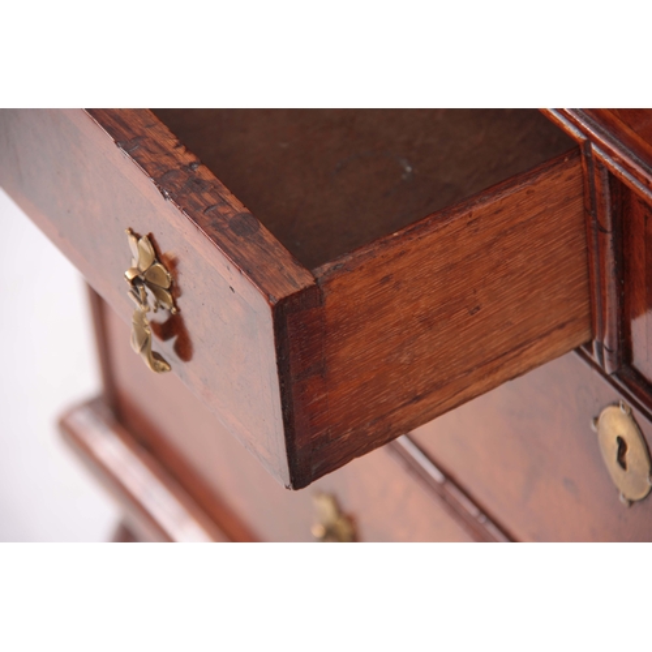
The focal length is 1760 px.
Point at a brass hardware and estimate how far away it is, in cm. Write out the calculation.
Pixel: (148, 297)
Edges: (144, 236), (153, 370)
Span in pixels = sqrt((153 - 144)**2 + (370 - 236)**2) = 134 px
True span ~ 6.5 cm
Distance = focal length * true span / span in pixels = 1760 * 6.5 / 134 = 85.4 cm
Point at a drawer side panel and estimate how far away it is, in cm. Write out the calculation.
Pixel: (453, 308)
Edges: (312, 444), (580, 204)
Span in pixels = sqrt((580 - 312)**2 + (444 - 204)**2) = 360 px
True span ~ 17.0 cm
Distance = focal length * true span / span in pixels = 1760 * 17.0 / 360 = 83.1 cm
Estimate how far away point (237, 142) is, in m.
1.060
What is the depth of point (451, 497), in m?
1.102
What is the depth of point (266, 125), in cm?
106.9
